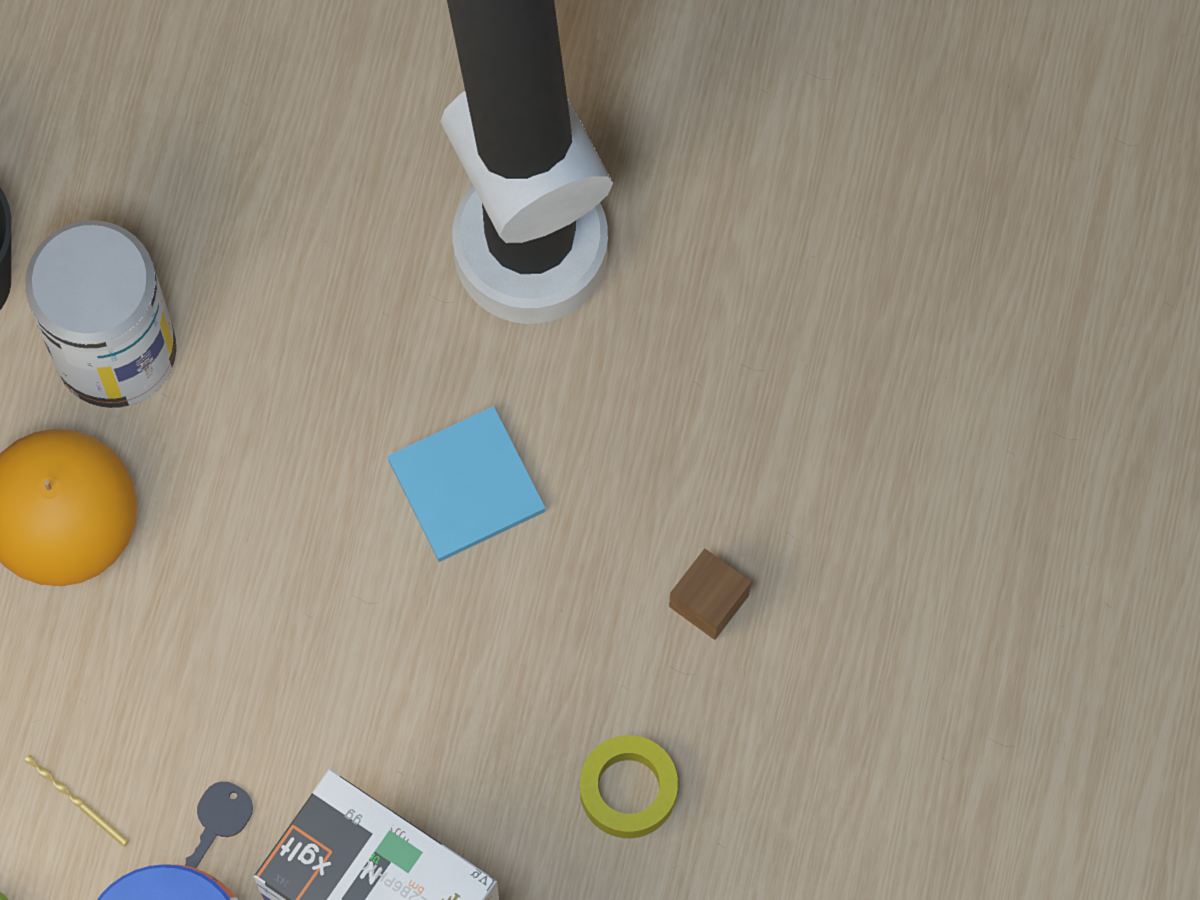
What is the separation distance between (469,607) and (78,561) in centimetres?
20.7

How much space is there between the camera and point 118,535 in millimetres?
2149

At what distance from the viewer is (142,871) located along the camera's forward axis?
6.730 feet

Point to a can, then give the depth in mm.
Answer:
(101, 313), 2109 mm

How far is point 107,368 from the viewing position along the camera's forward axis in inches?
84.66

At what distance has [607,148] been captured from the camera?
2264 mm

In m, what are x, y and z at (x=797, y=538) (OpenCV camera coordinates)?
(0.104, 0.047, 2.203)

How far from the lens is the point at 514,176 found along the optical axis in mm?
2060

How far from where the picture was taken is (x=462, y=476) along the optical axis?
2.204m

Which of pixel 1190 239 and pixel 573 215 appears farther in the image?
pixel 1190 239

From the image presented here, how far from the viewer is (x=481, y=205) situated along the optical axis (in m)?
2.217

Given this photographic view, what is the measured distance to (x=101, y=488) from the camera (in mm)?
2139

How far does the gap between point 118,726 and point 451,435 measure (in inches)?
9.16

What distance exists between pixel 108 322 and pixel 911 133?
1.509 ft

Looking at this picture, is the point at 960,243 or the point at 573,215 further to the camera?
the point at 960,243

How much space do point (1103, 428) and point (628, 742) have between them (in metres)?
0.309

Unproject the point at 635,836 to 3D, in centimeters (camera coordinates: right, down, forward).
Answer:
(1.8, 20.0, 215.5)
